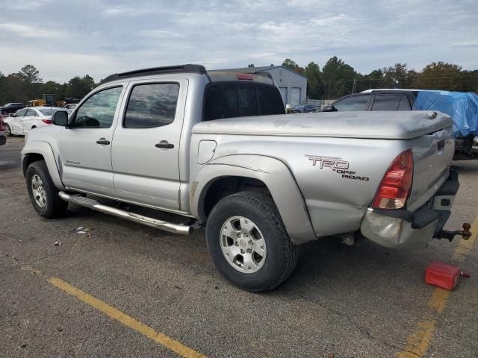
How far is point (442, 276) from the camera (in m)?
3.490
